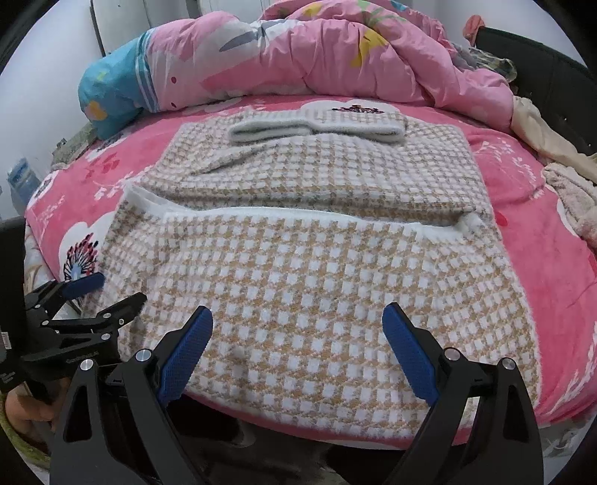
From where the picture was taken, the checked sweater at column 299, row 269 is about 15.6 cm away.
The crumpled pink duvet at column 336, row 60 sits 36.1 cm from the camera.
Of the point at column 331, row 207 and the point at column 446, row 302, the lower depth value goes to the point at column 446, row 302.
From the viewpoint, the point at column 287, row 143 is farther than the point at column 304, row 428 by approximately 9.7 cm.
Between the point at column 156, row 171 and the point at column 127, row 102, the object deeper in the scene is the point at column 127, row 102.
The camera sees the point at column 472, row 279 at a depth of 14.2 cm.
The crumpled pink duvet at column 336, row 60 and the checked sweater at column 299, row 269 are 46.5 cm apart.
